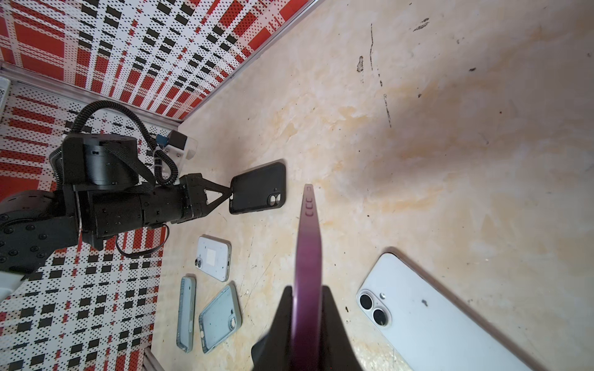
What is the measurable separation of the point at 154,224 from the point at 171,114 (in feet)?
2.050

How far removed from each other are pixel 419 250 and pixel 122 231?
1.197 feet

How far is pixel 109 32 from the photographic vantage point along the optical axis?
0.469 metres

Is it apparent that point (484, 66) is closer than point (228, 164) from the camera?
Yes

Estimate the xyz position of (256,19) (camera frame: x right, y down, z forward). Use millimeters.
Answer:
(-99, -335, 461)

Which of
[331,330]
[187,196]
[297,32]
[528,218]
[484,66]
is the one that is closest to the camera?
[331,330]

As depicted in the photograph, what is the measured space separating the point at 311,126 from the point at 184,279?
495 mm

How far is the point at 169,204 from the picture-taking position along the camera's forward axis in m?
0.317

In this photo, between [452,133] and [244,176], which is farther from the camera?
[244,176]

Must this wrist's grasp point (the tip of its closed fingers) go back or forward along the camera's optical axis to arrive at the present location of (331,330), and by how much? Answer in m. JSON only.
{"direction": "back", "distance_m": 0.026}

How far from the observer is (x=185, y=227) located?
603 mm

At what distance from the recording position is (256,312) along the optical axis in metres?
0.347

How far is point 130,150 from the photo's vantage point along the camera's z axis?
26.4cm

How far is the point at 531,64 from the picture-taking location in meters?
0.171

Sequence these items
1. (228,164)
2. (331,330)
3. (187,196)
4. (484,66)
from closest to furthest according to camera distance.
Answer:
(331,330) < (484,66) < (187,196) < (228,164)

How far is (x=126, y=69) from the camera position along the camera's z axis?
22.57 inches

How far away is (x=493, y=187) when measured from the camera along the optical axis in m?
0.175

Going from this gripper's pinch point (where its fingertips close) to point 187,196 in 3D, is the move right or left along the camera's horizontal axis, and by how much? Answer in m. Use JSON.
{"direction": "left", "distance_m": 0.177}

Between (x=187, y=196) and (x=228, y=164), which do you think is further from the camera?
(x=228, y=164)

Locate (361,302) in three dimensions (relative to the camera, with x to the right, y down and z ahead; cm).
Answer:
(6.5, 12.2, 22.5)

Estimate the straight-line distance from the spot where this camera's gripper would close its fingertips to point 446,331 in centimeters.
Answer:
16.3

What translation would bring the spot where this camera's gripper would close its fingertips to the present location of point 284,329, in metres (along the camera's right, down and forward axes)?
(-0.004, -0.004, -0.025)

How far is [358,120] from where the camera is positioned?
0.888 feet

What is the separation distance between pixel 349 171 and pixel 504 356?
197 mm

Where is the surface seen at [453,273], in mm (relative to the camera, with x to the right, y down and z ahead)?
(135, 76, 184)

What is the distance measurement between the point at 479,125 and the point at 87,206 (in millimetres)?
440

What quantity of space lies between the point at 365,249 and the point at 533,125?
0.177 m
